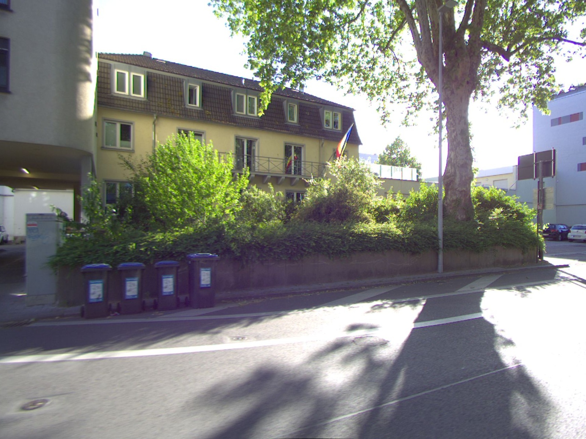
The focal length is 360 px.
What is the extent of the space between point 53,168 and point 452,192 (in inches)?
641

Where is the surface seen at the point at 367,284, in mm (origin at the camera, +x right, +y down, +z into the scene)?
(2092, 1748, 9979)

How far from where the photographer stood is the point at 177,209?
10.5 m

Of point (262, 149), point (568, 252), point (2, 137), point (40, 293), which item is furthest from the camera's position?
point (262, 149)

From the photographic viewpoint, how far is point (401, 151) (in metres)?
47.1

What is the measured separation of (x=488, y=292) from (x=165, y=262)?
286 inches

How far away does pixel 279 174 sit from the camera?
24107 millimetres

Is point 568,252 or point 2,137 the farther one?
point 568,252

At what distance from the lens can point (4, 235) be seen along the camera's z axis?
31.5 m

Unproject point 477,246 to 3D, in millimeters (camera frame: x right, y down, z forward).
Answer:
(6692, 928, 12695)

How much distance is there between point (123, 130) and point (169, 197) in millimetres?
18270

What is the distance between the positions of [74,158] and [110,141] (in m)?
8.62

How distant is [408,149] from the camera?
1812 inches

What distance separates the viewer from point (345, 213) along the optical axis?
501 inches

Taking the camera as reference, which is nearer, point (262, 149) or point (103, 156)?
point (103, 156)

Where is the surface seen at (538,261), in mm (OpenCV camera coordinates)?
(10215, 1690, 14361)

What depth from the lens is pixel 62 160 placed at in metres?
13.4

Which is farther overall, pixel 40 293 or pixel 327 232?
pixel 327 232

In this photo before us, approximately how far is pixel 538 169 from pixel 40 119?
19.6 metres

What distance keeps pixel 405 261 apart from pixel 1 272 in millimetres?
12358

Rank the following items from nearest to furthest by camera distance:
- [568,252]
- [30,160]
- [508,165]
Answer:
[30,160], [568,252], [508,165]

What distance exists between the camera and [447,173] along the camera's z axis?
14878mm

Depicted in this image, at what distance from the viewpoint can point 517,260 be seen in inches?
564
